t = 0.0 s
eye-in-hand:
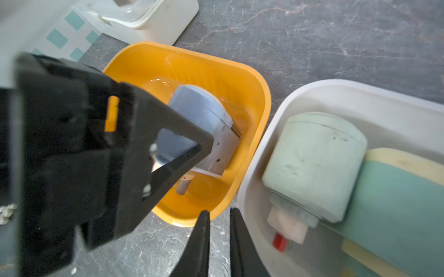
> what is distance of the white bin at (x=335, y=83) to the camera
The white bin at (x=335, y=83) sits about 14.6 centimetres away.
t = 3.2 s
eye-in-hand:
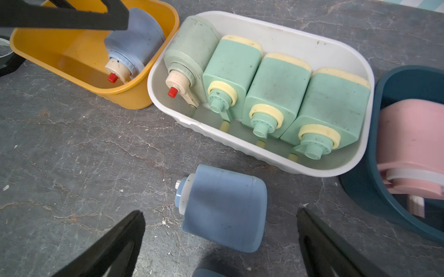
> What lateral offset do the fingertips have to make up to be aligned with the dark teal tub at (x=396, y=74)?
Should be 20.5 centimetres to the right.
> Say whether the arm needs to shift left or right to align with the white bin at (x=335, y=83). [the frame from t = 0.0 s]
Easy: right.
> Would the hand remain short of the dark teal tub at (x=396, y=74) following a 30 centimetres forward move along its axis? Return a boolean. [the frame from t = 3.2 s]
false
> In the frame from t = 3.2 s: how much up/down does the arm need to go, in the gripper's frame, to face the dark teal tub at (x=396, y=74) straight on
Shift 6.5 centimetres up to line up.
